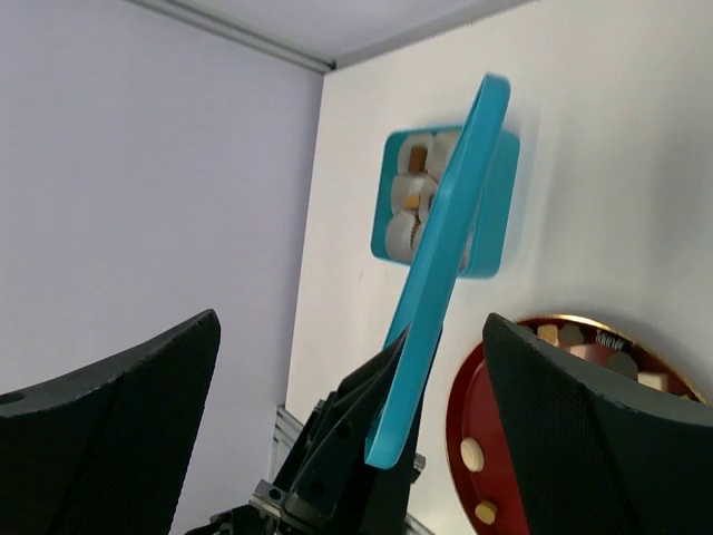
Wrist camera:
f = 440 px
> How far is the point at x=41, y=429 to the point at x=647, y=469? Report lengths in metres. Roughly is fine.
Roughly 0.09 metres.
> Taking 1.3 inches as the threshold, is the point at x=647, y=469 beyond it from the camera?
yes
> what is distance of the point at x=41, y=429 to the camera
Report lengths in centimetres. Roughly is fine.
7 centimetres.
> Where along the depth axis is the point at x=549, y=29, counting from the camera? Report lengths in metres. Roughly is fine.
0.50 metres from the camera.
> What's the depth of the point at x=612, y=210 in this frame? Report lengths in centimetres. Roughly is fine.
The depth is 44 centimetres.
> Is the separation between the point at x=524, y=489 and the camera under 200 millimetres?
yes
